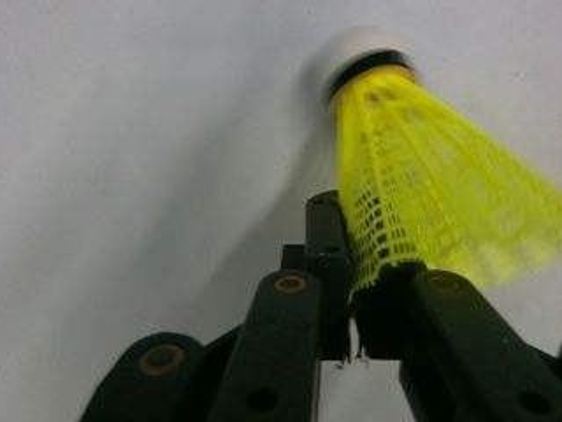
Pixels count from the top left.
The surface at (334, 32) is how far from the camera, in centimeters? Round it. Digits only. 13
Is the surface at (118, 174) less than 8.2 cm away from where the picture was taken? (Y/N) N.
distance camera the surface at (41, 322)
(in centimeters) Round it. Digits only. 13
If I'm looking through this camera, how far away is the surface at (43, 116), in centimeters? Round it. Digits only. 13
Estimate the camera's range to the surface at (208, 331). (in centimeters) Round it. Digits only. 13
Say how far the surface at (43, 116) is from the surface at (41, 322). (in centimeters) Round it. Digits only. 7
Tell me the distance from the viewpoint to the surface at (208, 160). (in centimeters) Round it. Digits only. 13
how far away is the surface at (62, 364) from the camera in this shot
(in centimeters) Round it. Digits only. 13
